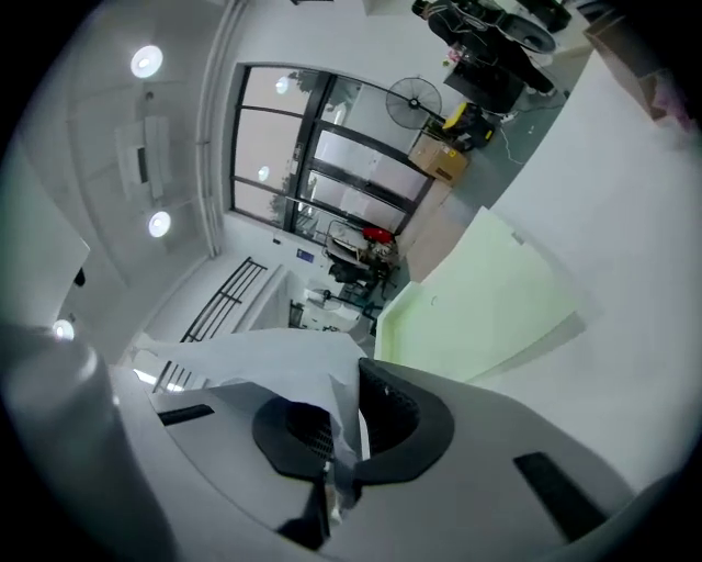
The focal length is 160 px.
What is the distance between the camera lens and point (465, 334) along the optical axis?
0.295 meters

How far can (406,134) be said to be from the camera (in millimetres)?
2243

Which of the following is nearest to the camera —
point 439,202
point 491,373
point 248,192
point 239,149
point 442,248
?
point 491,373

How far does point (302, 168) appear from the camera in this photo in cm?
290.8

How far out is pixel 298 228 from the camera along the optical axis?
3890 millimetres

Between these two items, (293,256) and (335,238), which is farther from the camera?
(293,256)

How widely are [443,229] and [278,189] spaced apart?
349.5 centimetres

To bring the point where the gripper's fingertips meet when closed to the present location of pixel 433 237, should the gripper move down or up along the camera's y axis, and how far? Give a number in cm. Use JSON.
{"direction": "up", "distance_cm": 59.9}

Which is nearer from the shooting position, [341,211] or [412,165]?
[412,165]

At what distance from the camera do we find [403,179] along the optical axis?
2802mm

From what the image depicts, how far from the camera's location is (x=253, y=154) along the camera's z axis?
9.066 ft

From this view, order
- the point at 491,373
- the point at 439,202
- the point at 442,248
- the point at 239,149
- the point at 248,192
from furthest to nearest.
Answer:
1. the point at 248,192
2. the point at 239,149
3. the point at 439,202
4. the point at 442,248
5. the point at 491,373

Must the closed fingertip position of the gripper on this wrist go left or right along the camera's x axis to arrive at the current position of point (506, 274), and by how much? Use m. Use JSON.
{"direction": "right", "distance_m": 0.286}

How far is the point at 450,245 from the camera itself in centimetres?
162.1

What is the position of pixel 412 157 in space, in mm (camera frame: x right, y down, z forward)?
(885, -1972, 2252)

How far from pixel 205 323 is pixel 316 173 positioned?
3.981m

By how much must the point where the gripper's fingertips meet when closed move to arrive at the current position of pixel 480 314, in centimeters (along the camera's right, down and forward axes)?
(24.7, 1.5, 17.1)

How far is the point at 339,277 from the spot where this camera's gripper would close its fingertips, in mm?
2799

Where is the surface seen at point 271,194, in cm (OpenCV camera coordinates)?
(-202.2, -198.2, 337.3)

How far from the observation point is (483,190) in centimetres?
135.1

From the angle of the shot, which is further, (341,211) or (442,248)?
(341,211)

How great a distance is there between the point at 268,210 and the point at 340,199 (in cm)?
191.2

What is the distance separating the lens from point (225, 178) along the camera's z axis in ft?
10.053

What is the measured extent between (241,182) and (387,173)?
11.338 feet

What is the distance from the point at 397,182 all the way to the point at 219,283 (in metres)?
4.746

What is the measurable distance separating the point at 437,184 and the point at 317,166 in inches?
89.69

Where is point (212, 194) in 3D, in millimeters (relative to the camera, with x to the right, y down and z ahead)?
(-3699, -2152, 3127)
